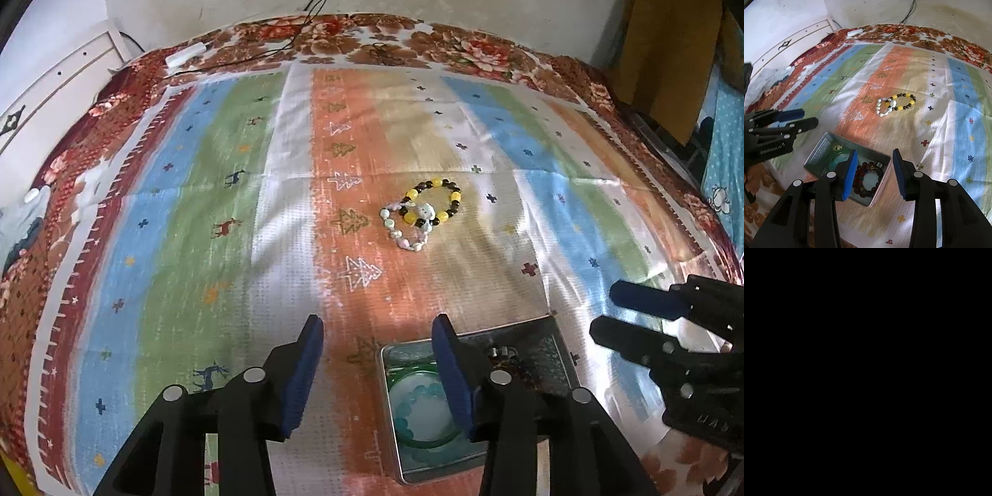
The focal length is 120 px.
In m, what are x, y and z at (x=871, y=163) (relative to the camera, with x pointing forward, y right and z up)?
(0.229, 0.007, -0.079)

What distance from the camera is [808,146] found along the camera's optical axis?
0.282 metres

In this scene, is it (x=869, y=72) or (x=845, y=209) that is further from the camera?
(x=869, y=72)

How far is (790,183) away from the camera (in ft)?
0.746

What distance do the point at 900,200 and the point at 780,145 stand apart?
0.209 meters

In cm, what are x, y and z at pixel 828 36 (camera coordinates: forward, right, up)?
(85.4, -39.3, 83.0)

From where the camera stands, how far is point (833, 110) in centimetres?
34.4

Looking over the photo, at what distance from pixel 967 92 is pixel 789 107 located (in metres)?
0.697

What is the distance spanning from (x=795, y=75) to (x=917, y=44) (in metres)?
0.794

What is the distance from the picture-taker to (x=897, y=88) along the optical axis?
0.360 meters

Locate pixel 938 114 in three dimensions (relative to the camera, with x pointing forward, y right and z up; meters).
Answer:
(0.279, 0.193, 0.028)

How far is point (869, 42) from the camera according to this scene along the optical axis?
0.663 meters

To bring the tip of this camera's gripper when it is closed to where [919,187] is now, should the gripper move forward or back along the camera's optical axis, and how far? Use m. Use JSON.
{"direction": "back", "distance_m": 0.066}

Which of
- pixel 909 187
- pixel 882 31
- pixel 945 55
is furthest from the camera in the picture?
pixel 882 31

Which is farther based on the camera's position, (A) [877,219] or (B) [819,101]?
(B) [819,101]

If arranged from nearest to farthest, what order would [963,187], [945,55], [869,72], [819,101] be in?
[963,187] → [819,101] → [869,72] → [945,55]

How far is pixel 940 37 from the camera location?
1.824ft

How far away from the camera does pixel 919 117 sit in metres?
0.286

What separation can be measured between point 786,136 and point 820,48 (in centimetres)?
96.1

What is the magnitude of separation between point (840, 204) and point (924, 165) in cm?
19.2

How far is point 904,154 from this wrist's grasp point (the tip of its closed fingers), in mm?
133

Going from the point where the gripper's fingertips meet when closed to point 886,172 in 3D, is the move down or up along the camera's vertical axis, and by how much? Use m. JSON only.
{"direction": "down", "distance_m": 0.035}

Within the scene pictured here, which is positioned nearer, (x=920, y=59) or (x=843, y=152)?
(x=843, y=152)

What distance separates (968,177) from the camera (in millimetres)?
173

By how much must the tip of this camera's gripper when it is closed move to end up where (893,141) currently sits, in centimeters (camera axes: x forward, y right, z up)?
(13.4, 4.8, -0.3)

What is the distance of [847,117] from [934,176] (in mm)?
261

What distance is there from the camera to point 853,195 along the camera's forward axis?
20.3cm
